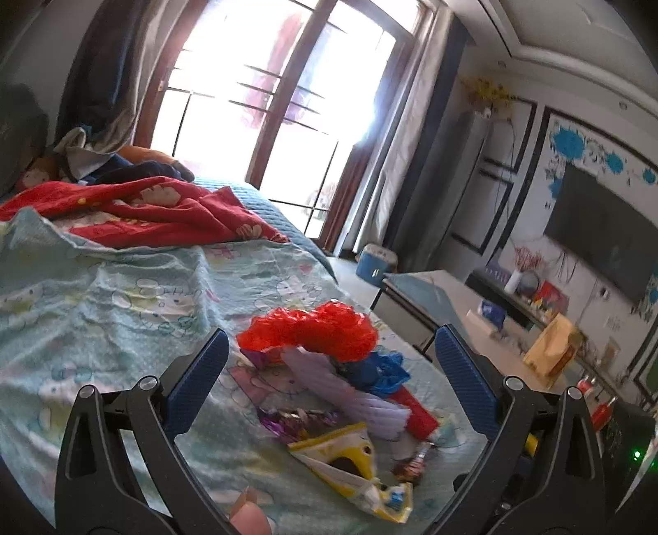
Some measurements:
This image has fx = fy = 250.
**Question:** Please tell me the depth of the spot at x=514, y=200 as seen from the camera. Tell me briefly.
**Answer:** The spot at x=514, y=200 appears at a camera distance of 190.4 cm.

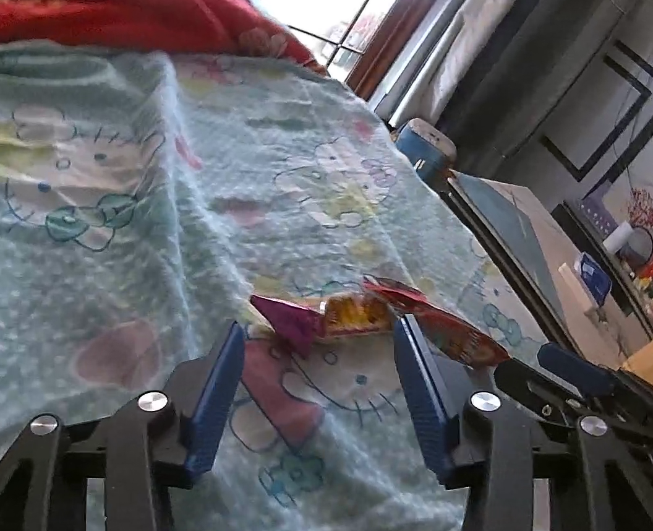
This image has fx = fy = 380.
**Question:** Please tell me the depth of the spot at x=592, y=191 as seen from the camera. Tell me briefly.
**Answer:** The spot at x=592, y=191 appears at a camera distance of 190.7 cm.

